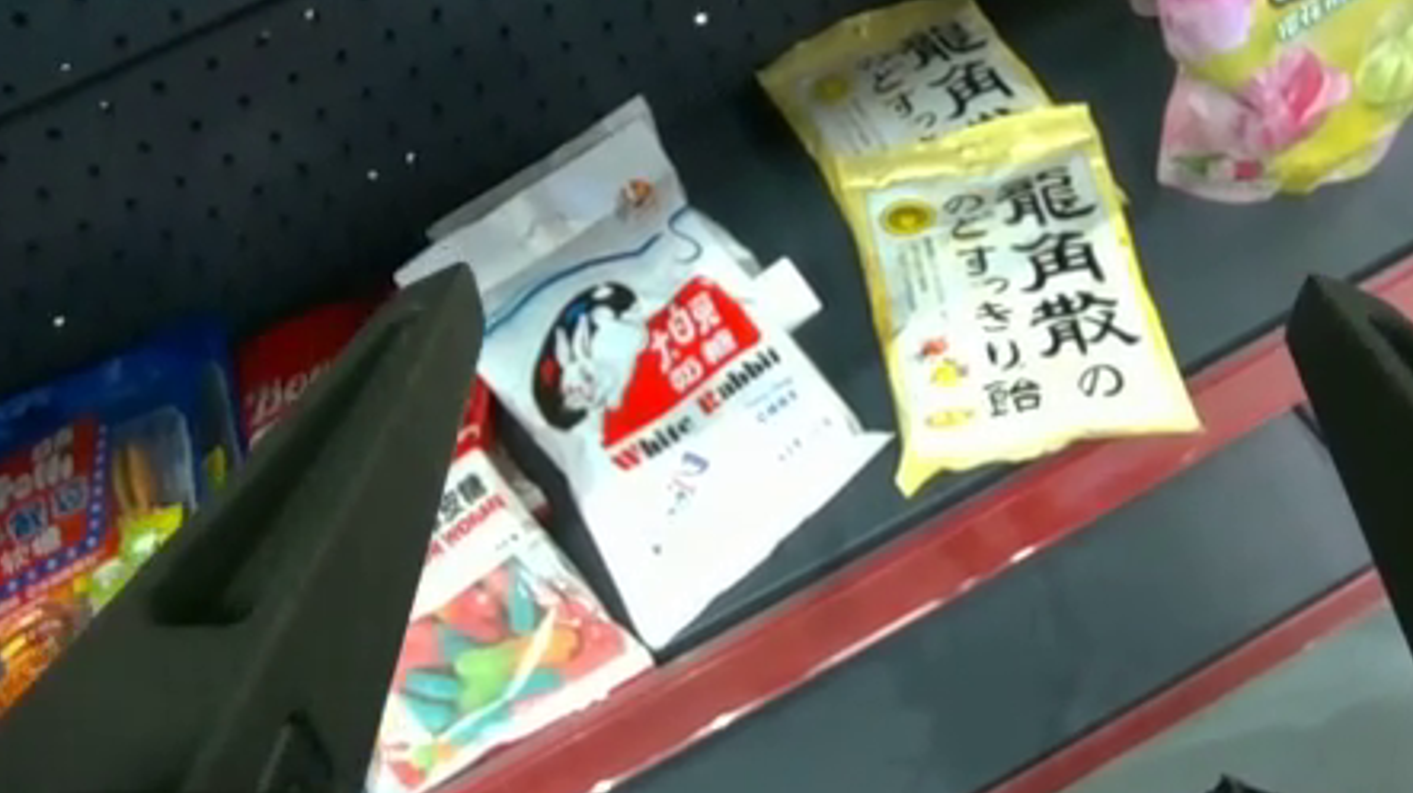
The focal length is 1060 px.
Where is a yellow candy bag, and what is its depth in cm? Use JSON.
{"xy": [1030, 366], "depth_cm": 47.3}
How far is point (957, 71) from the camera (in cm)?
57.3
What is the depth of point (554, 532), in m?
0.476
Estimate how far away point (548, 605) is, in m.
0.455
